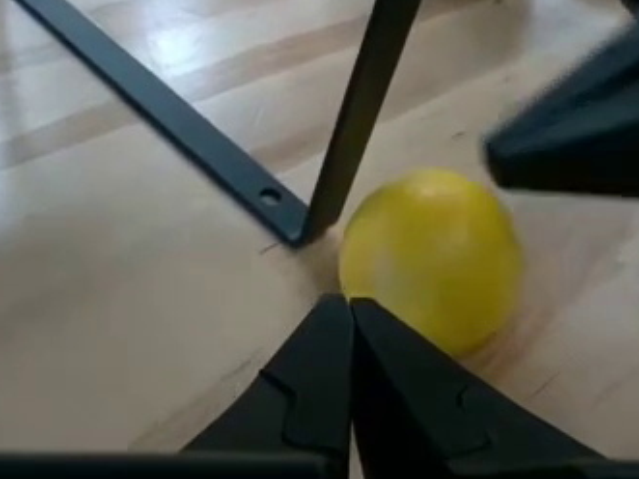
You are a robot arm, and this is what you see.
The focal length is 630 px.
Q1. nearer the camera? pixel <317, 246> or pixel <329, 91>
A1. Pixel <317, 246>

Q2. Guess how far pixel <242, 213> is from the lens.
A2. 18.7 centimeters

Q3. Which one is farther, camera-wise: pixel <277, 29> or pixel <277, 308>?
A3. Pixel <277, 29>

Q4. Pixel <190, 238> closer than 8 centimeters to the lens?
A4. No

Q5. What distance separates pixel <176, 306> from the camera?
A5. 15.8 centimeters

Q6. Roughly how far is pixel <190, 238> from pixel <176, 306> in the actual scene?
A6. 2.4 centimeters

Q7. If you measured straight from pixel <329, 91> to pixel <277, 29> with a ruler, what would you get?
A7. 4.6 centimeters

